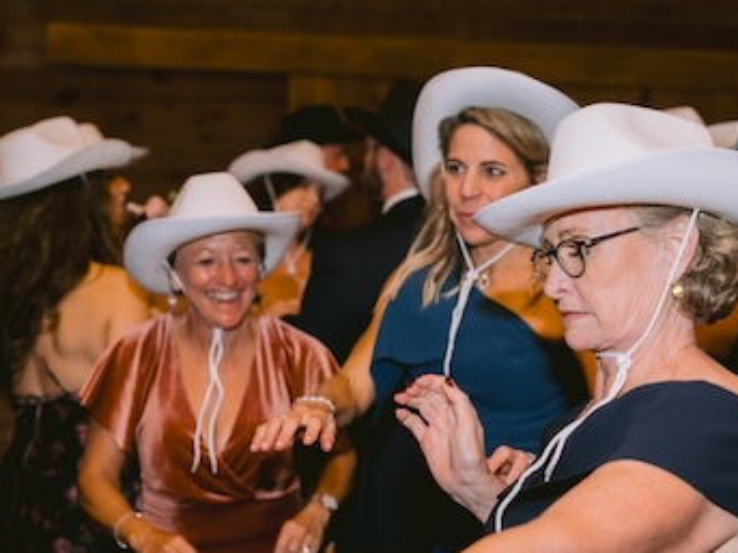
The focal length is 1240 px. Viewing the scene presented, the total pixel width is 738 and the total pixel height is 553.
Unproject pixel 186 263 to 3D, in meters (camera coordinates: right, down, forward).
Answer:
(-0.48, -0.03, 3.27)

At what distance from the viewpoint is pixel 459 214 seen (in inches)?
121

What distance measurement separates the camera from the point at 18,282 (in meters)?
3.72

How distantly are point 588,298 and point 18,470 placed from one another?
7.77 ft

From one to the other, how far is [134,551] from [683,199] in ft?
6.00

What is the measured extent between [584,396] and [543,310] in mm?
245

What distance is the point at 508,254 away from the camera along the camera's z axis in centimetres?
314

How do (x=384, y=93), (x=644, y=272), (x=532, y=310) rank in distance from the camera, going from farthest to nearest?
(x=384, y=93) → (x=532, y=310) → (x=644, y=272)

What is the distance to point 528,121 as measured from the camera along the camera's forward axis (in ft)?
10.1

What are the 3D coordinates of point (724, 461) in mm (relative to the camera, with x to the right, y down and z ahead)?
(473, 246, 1637)

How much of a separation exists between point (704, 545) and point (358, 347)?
1800mm

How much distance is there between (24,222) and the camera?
12.6ft

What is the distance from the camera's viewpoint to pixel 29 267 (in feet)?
12.3

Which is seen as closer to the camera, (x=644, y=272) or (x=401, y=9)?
(x=644, y=272)

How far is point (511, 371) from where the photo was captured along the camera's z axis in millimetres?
3032

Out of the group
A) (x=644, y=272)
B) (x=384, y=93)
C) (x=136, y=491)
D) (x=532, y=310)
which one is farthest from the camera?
(x=384, y=93)

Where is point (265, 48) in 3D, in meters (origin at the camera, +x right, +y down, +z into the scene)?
(-0.56, -1.23, 6.78)

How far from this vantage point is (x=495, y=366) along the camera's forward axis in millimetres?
3037

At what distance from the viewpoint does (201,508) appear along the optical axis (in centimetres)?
318

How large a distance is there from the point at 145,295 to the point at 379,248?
81 centimetres

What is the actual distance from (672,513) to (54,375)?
2564 millimetres

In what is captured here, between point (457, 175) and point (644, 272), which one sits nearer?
point (644, 272)

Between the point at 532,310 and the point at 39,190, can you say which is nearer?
the point at 532,310
